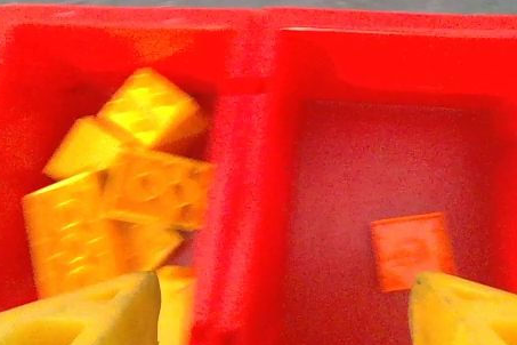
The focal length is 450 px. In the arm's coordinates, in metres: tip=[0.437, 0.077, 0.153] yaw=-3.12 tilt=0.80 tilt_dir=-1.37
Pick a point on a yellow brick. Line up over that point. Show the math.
Yellow brick: at (88, 149)
Going straight down, the gripper lands at: (333, 286)
Error right in the picture: about -0.117 m
Error up in the picture: about 0.065 m
Picture right, in the arm's axes = (cos(yaw), sin(yaw)) = (cos(-3.12), sin(-3.12)) = (-1.000, -0.022)
Picture up, in the arm's axes = (-sin(yaw), cos(yaw)) = (0.022, -1.000)
Move = error right * picture right + error up * picture up = -0.117 * (-1.000, -0.022) + 0.065 * (0.022, -1.000) = (0.118, -0.062) m
Target = tip + move = (0.437, 0.077) + (0.118, -0.062) = (0.555, 0.015) m
Length of the move = sqrt(0.118^2 + (-0.062)^2) = 0.133 m
Lined up before the move (within 0.02 m)? 0.133 >= 0.02, so no
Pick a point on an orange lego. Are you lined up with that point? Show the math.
Orange lego: at (412, 246)
Going straight down, the gripper lands at: (333, 286)
Error right in the picture: about 0.038 m
Error up in the picture: about 0.018 m
Picture right, in the arm's axes = (cos(yaw), sin(yaw)) = (cos(-3.12), sin(-3.12)) = (-1.000, -0.022)
Picture up, in the arm's axes = (-sin(yaw), cos(yaw)) = (0.022, -1.000)
Move = error right * picture right + error up * picture up = 0.038 * (-1.000, -0.022) + 0.018 * (0.022, -1.000) = (-0.038, -0.019) m
Target = tip + move = (0.437, 0.077) + (-0.038, -0.019) = (0.399, 0.058) m
Length of the move = sqrt((-0.038)^2 + (-0.019)^2) = 0.042 m
Lined up (within 0.02 m)? 0.042 >= 0.02, so no
